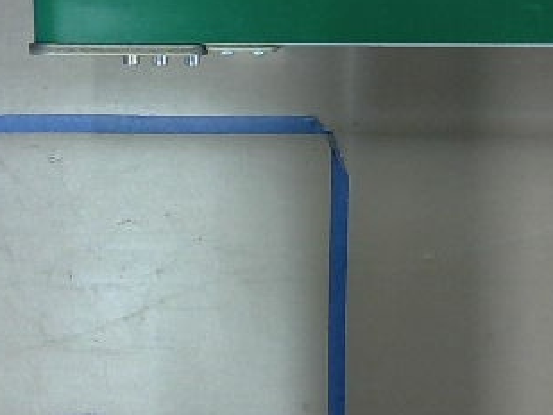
[INFO] distance from camera to point (49,367): 486 mm
[INFO] closest between point (353,346) and point (534,38): point (534,38)
[INFO] lens-to-point (543,296) distance: 476 mm
[INFO] point (330,83) to point (287,240) dist: 92 mm
[INFO] distance camera to point (58,338): 483 mm
